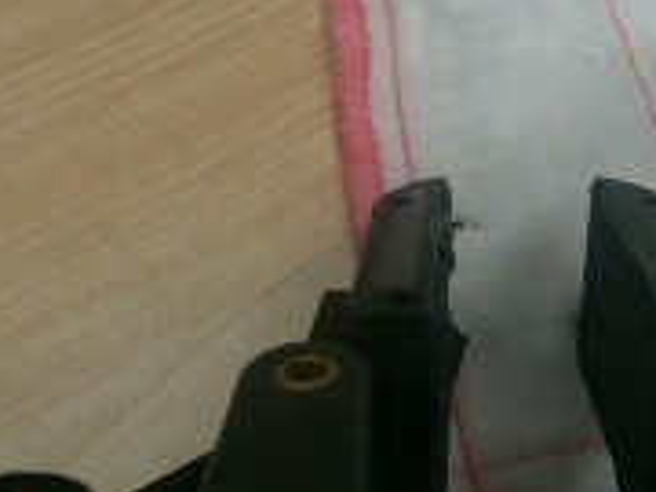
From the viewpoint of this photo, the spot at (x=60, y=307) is 5.1 inches away.
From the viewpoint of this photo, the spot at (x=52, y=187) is 5.4 inches away.
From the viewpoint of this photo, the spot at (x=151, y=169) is 5.3 inches away.
